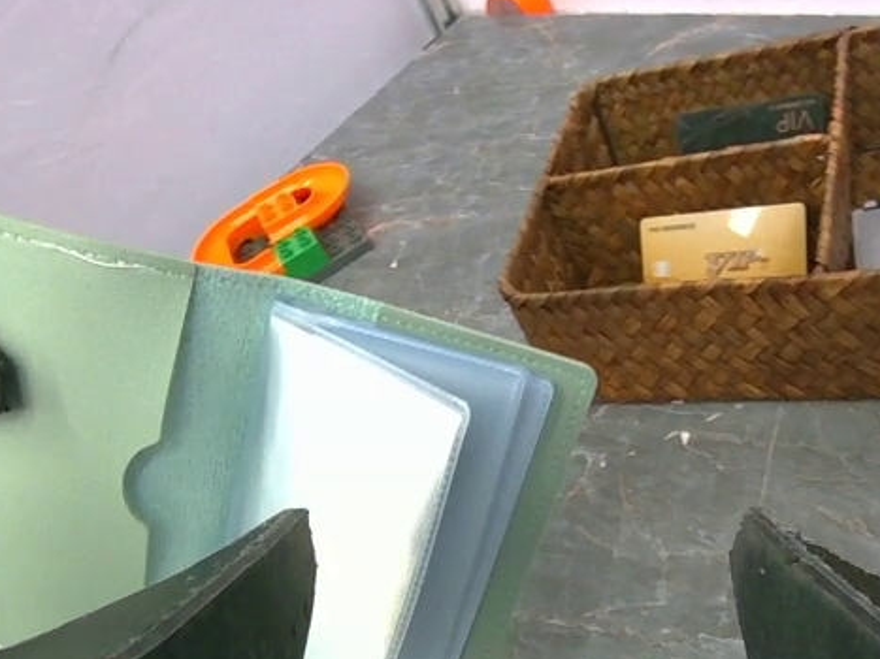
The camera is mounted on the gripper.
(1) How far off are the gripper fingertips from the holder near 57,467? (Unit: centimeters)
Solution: 11.2
